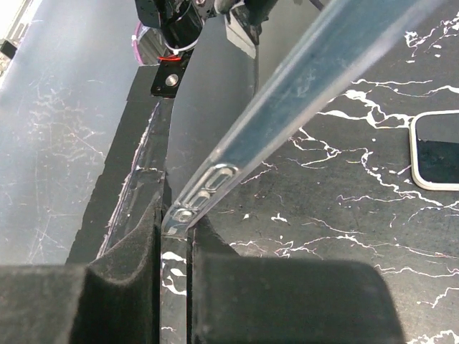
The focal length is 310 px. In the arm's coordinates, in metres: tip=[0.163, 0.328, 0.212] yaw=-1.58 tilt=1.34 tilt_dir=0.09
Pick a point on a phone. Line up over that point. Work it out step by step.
Phone: at (455, 134)
Spot straight below the gripper: (260, 268)
Error right in the picture ≈ 0.191 m
Error up in the picture ≈ 0.101 m
Picture right, in the arm's axes = (cos(yaw), sin(yaw)) = (cos(-1.58), sin(-1.58)) = (-0.009, -1.000)
Picture up, in the arm's axes = (-sin(yaw), cos(yaw)) = (1.000, -0.009)
Move = error right × picture right + error up × picture up = 0.191 × (-0.009, -1.000) + 0.101 × (1.000, -0.009) = (0.099, -0.192) m
Goal = tip + move = (0.163, 0.328) + (0.099, -0.192) = (0.262, 0.136) m
Length of the move = √(0.099² + (-0.192)²) = 0.216 m
Lined up before moving (within 0.02 m)? 0.216 ≥ 0.02, so no
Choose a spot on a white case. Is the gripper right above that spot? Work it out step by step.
White case: at (438, 186)
Spot straight below the gripper: (260, 268)
Error right in the picture ≈ 0.166 m
Error up in the picture ≈ 0.056 m
Picture right, in the arm's axes = (cos(yaw), sin(yaw)) = (cos(-1.58), sin(-1.58)) = (-0.009, -1.000)
Picture up, in the arm's axes = (-sin(yaw), cos(yaw)) = (1.000, -0.009)
Move = error right × picture right + error up × picture up = 0.166 × (-0.009, -1.000) + 0.056 × (1.000, -0.009) = (0.055, -0.167) m
Goal = tip + move = (0.163, 0.328) + (0.055, -0.167) = (0.218, 0.161) m
Length of the move = √(0.055² + (-0.167)²) = 0.176 m
Lined up (within 0.02 m)? 0.176 ≥ 0.02, so no
